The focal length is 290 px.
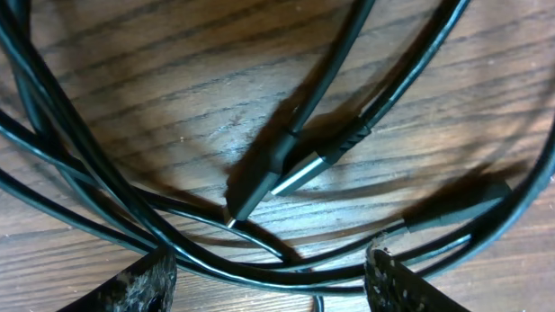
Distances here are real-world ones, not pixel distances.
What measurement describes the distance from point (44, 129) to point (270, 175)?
0.066m

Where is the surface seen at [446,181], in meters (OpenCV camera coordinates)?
(0.064, 0.009, 0.110)

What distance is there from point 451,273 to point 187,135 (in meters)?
0.147

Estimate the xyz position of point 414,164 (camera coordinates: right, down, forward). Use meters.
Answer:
(0.049, 0.003, 0.104)

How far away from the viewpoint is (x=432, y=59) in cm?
8.2

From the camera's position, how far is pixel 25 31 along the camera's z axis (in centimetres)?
6.8

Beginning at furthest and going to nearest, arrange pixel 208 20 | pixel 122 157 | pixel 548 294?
pixel 548 294 > pixel 122 157 > pixel 208 20

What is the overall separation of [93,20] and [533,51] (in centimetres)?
11.8

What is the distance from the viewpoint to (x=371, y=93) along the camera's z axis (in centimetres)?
8.7

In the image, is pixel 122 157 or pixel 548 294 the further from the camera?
pixel 548 294

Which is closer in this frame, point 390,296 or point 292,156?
point 390,296

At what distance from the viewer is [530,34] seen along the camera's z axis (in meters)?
0.080

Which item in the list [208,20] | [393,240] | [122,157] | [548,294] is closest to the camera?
[208,20]

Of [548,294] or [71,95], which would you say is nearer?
[71,95]

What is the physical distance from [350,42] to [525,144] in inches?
3.05

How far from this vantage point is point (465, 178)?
0.110 metres

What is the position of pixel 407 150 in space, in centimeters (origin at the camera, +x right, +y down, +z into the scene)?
(4.4, -0.2, 10.0)

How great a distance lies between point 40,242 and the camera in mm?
114

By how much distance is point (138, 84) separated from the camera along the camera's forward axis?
80 millimetres

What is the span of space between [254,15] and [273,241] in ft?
0.285

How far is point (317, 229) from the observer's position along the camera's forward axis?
0.120m

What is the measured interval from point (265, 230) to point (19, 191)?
0.085 meters

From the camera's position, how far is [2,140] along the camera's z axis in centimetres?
8.7
